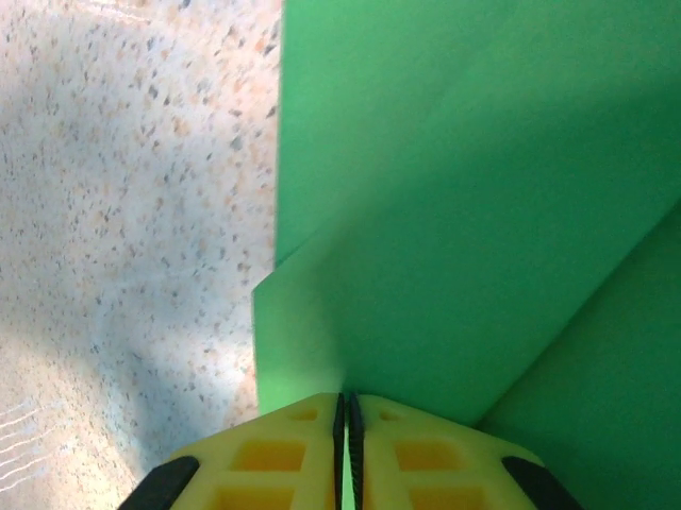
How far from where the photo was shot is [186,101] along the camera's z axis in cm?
11.2

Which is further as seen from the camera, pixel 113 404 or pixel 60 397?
pixel 60 397

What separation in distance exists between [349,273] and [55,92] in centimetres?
15.3

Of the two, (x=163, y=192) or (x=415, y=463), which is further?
(x=163, y=192)

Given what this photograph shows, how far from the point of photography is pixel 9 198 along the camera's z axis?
22.4 centimetres

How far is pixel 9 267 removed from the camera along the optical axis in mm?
250

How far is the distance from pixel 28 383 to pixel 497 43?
335 millimetres

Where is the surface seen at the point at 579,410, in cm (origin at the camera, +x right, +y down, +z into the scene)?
(3.8, 2.4, 6.6)

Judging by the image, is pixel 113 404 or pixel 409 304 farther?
pixel 113 404

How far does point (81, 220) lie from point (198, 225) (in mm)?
84

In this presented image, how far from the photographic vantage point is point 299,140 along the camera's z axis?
0.09 m

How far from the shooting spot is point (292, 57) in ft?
0.29

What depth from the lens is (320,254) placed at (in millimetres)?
92

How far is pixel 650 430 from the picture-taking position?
6.0 cm

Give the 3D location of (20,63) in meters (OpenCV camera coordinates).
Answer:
(-0.139, -0.085, 0.179)

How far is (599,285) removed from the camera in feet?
0.20

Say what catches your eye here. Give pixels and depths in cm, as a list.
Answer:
- paper [479, 213]: 6.9 cm

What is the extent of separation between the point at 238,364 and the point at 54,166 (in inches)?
5.15
